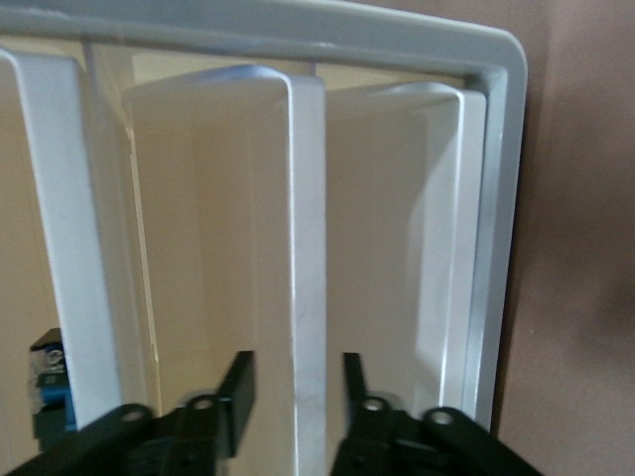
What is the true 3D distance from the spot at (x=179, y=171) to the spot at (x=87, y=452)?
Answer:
30.9 cm
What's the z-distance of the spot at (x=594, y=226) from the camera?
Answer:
13.3 cm
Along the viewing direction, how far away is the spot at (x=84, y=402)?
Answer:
10.4 cm
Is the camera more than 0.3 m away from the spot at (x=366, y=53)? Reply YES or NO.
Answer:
NO
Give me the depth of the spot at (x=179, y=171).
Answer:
36.7 cm
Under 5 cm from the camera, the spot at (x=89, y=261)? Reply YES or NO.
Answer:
NO
